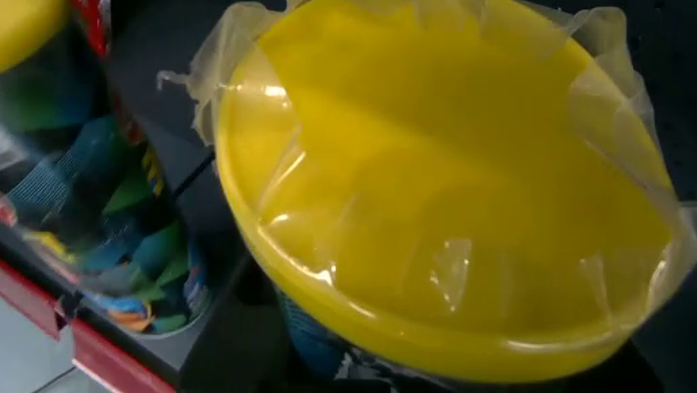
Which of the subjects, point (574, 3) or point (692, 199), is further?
point (692, 199)

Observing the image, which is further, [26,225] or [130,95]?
[130,95]

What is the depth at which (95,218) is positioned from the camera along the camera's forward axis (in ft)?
0.521

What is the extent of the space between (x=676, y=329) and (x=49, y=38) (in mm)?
367

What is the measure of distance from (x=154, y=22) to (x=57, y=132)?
360 mm

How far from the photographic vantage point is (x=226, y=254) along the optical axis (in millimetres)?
307

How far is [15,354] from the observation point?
114.0 cm

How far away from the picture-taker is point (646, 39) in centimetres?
27.5

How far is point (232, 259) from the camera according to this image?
0.304 meters

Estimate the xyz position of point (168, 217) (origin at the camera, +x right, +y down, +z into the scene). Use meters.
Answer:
(-0.081, 0.010, 0.203)

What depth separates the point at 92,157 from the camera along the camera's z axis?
142mm

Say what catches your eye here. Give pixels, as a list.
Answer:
- yellow lid [451,160]

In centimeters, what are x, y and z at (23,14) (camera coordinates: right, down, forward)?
(-7.5, -4.2, 10.3)

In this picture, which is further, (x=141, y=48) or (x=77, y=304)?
(x=141, y=48)

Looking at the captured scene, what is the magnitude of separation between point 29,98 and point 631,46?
0.322m

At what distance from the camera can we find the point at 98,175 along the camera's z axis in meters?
0.148

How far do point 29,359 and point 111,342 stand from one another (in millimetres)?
1124

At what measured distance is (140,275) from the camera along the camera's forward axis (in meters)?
0.203
